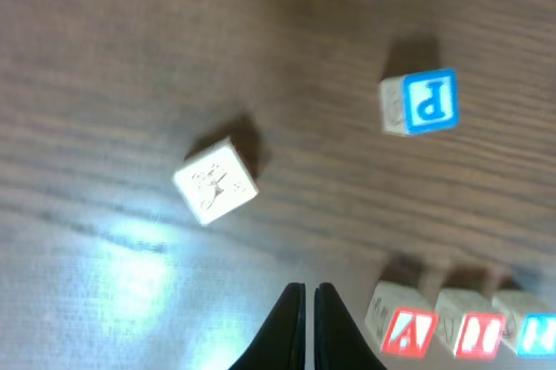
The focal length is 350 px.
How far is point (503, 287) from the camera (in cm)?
25.2
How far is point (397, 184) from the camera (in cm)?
21.9
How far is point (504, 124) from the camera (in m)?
0.23
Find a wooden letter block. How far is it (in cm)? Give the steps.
Position in the image: (402, 319)
Opposite edges: (367, 310), (432, 332)
Size in the image = √((432 - 367)² + (332 - 310)²) = 69 px
True size ≈ 4.1 cm
Distance from the camera = focal length · true size / size in the image = 350 · 4.1 / 69 = 20.8 cm
